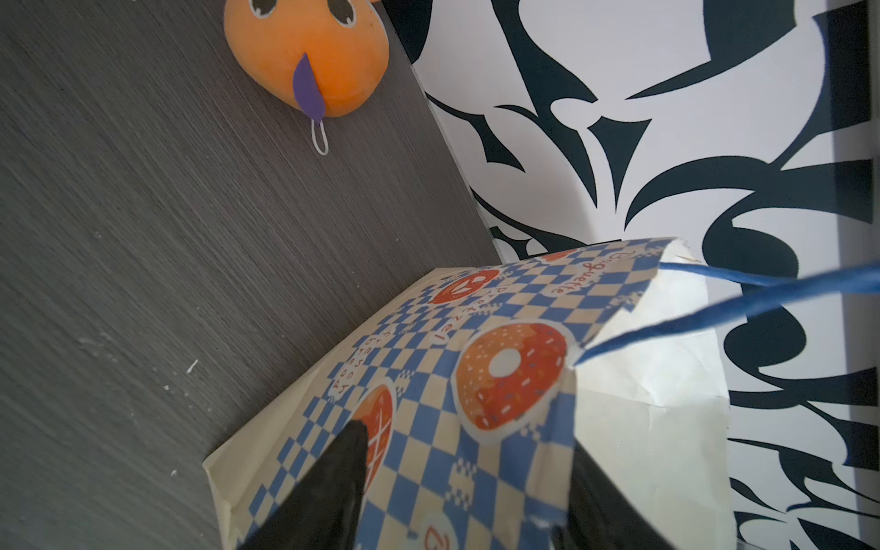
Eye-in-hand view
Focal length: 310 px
(1) Determine the displacement, expressed in the gripper frame, that brings the fingertips to the orange plush toy @ (310,48). Measure in mm.
Solution: 103 mm to the left; 119 mm up; 210 mm forward
